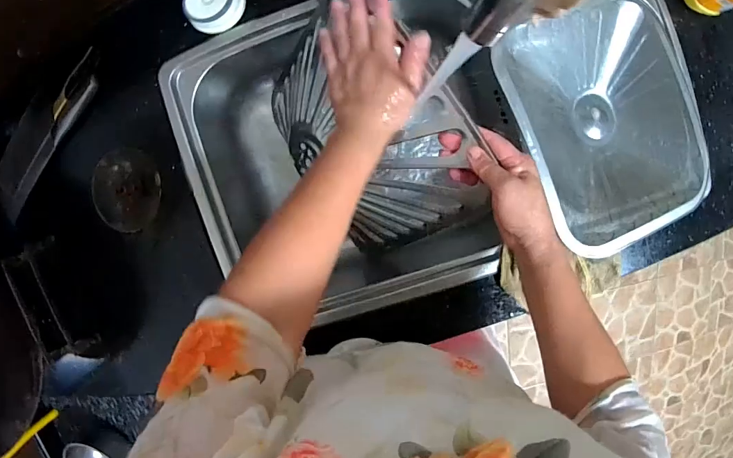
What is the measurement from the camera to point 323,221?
14.60 inches

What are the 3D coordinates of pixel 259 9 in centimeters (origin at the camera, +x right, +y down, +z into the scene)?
(-13.6, -29.0, 49.7)

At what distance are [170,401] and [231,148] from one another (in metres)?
0.499

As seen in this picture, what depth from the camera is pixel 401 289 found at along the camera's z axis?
56.5 cm

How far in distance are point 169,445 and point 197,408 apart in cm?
3.2

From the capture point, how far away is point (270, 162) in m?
0.699

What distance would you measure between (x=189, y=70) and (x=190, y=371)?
1.363ft

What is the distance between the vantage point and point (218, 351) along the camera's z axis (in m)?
0.278

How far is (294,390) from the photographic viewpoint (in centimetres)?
27.8

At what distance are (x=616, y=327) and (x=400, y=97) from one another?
4.275 feet

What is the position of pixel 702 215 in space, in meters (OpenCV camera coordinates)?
(0.534, -0.030, 0.525)

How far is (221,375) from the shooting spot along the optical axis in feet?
0.851

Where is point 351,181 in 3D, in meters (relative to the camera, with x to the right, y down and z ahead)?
(-0.014, -0.043, 0.388)

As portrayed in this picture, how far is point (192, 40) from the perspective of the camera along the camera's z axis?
510 millimetres

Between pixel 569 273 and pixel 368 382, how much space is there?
0.215 m

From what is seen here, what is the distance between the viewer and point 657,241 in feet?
1.752

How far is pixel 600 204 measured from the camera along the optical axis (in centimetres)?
54.8
